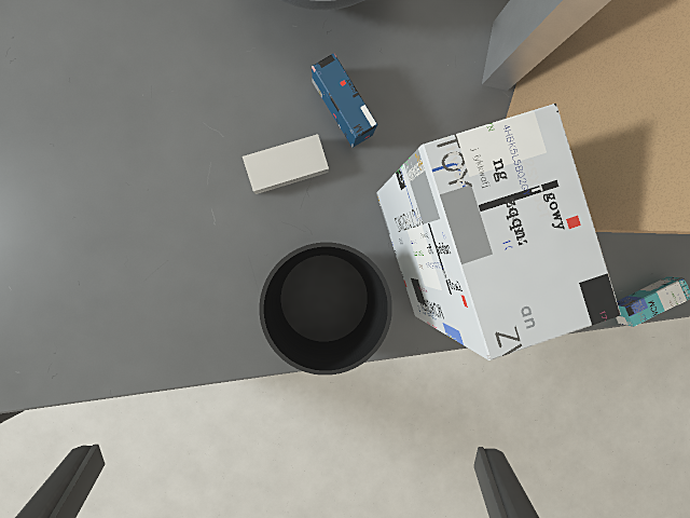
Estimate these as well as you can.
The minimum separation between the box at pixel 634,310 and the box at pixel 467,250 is 0.108 m.
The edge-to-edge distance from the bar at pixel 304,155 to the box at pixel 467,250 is 0.044 m.
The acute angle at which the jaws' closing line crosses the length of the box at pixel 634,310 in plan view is 26°.
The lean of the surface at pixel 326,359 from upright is 3°.
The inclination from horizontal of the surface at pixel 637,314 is 0°.
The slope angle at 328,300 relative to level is 0°.
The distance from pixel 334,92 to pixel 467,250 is 0.190 m.
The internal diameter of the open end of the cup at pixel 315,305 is 0.082 m.
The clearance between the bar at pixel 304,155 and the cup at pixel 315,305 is 0.060 m.
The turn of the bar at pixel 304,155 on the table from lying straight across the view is 17°.
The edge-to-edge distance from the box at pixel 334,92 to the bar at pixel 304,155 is 0.021 m.
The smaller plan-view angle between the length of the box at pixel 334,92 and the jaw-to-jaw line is 57°.
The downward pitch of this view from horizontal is 86°.
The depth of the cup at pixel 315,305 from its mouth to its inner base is 0.072 m.
